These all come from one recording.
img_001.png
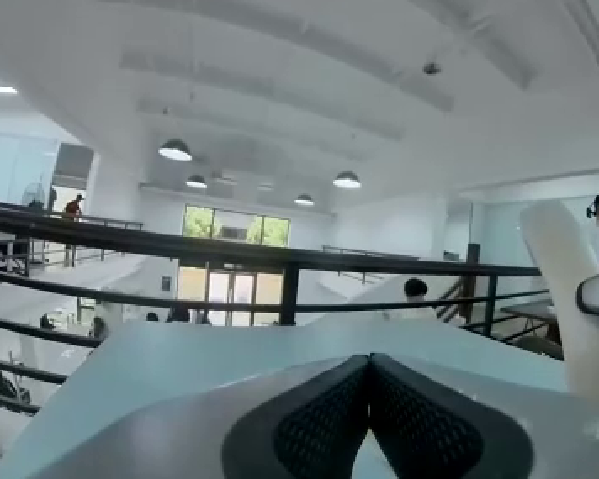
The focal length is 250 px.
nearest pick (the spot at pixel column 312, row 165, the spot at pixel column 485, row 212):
the spot at pixel column 485, row 212
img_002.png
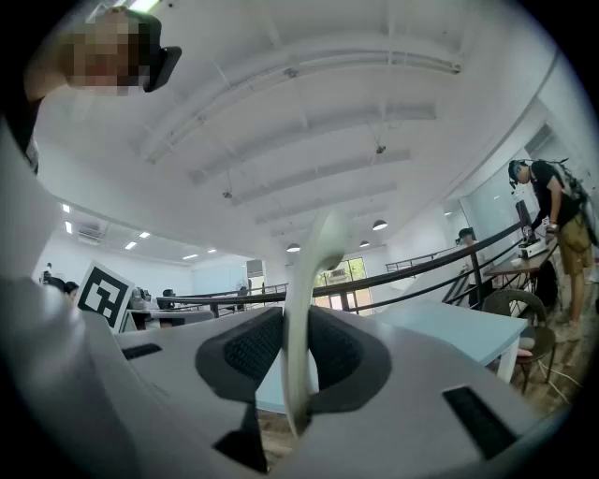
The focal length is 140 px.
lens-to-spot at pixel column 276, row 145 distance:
2.65 meters
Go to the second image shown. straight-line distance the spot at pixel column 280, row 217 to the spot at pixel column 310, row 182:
1.94 meters
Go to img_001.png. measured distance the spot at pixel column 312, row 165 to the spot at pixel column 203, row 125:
2.94 meters
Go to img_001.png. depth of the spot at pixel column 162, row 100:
4.76 meters
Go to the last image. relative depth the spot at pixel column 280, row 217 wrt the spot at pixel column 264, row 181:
1.66 meters
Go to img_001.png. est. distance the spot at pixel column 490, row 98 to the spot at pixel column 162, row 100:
6.21 meters
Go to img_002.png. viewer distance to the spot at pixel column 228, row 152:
2.55 meters
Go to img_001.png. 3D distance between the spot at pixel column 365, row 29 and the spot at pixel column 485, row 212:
4.53 meters
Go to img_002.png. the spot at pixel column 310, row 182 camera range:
4.16 meters
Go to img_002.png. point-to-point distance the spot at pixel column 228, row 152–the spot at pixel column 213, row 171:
0.68 meters
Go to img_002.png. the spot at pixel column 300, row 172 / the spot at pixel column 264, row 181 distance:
1.07 meters
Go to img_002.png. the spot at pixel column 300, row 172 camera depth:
3.74 meters
